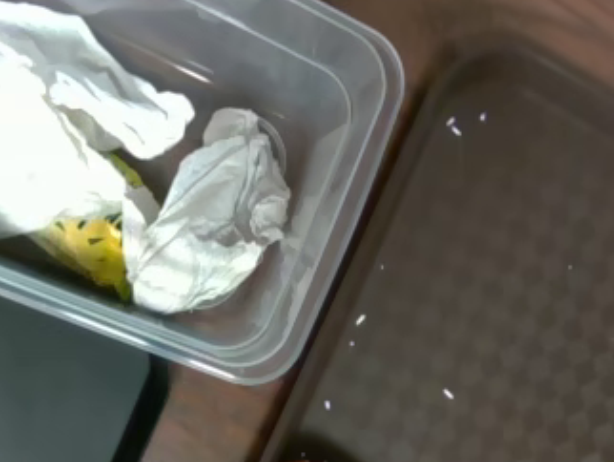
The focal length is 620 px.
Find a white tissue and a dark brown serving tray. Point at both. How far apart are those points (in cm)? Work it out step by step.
White tissue: at (193, 251), depth ≈ 25.9 cm
Dark brown serving tray: at (571, 340), depth ≈ 33.5 cm
Gap in the image plane ≈ 20.0 cm
Depth gap = 33.5 − 25.9 = 7.6 cm
Distance = √(gap in the image plane² + depth gap²) = √(20.0² + 7.6²) = 21.4 cm
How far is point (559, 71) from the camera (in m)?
0.327
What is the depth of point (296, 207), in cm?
28.3
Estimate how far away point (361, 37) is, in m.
0.214
